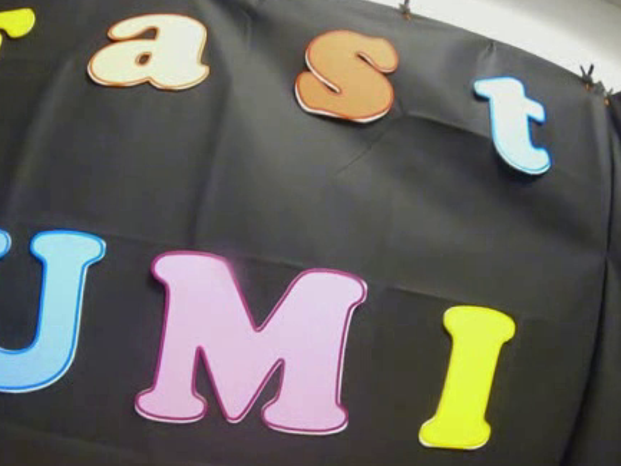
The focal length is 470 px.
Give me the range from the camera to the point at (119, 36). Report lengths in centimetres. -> 81.8 centimetres
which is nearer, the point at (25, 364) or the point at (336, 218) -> The point at (25, 364)
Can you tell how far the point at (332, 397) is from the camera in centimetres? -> 73.2 centimetres
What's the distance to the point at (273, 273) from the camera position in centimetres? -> 76.6 centimetres
